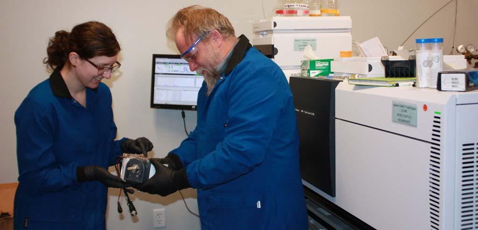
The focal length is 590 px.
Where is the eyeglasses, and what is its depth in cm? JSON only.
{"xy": [104, 69], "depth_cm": 255.2}
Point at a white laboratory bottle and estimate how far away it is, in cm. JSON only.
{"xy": [435, 60], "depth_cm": 210.7}
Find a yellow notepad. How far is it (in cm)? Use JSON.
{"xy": [383, 81], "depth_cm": 218.8}
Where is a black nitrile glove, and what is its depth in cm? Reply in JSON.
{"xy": [164, 180], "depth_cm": 245.4}
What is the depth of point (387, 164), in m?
2.122
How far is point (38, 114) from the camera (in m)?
2.395
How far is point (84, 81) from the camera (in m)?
2.546
